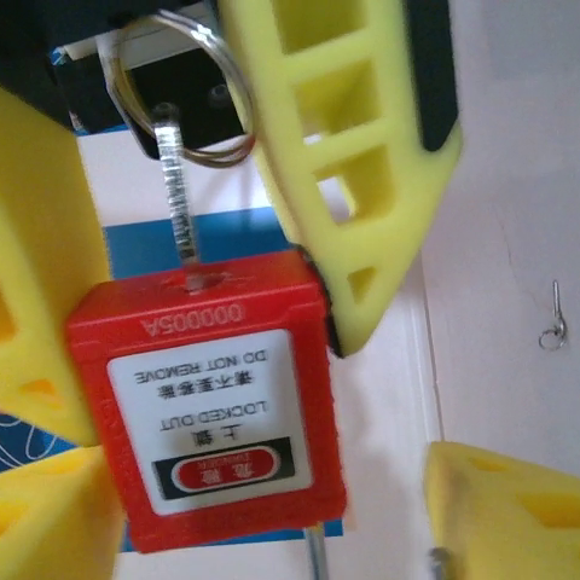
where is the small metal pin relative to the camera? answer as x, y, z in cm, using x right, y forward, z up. [17.0, 27.4, -2.1]
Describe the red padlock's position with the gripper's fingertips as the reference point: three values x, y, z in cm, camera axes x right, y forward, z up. [-1.1, -2.2, 1.7]
